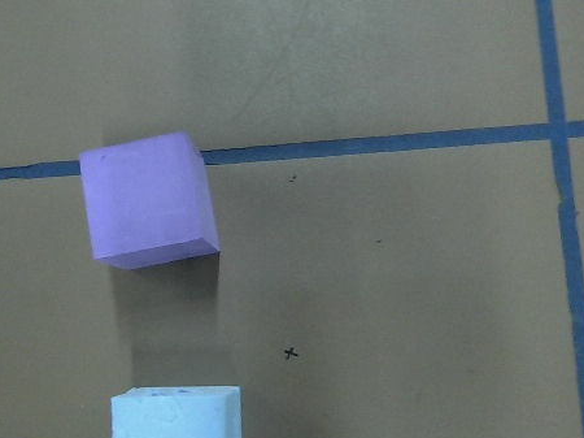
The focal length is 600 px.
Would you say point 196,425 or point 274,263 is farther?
point 274,263

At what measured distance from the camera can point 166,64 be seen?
0.39m

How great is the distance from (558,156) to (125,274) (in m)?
0.27

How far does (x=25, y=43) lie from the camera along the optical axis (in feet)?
1.30

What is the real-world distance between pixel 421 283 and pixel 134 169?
179mm

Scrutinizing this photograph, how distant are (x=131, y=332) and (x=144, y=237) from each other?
8.2cm

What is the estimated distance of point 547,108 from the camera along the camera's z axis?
37.8cm

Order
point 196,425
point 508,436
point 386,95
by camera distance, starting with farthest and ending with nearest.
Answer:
point 386,95 → point 508,436 → point 196,425

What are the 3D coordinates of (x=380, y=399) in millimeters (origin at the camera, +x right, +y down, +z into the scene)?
(51, 105, 351)

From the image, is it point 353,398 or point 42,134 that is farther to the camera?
point 42,134

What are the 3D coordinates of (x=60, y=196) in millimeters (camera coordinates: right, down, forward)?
(-149, -14, 378)

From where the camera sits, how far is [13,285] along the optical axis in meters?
0.37

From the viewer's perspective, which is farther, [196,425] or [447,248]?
[447,248]

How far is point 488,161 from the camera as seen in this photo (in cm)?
37.3

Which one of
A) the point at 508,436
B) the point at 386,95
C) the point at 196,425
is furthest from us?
the point at 386,95

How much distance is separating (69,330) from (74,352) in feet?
0.05

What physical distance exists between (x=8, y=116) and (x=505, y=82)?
0.32 m

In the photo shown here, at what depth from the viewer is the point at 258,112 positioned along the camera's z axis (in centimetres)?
38.3

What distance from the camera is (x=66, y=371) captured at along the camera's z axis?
35.9 centimetres

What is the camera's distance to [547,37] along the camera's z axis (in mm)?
386

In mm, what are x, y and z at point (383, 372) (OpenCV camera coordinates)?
(53, 90, 353)

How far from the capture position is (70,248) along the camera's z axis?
37.2 cm

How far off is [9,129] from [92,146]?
0.06 metres
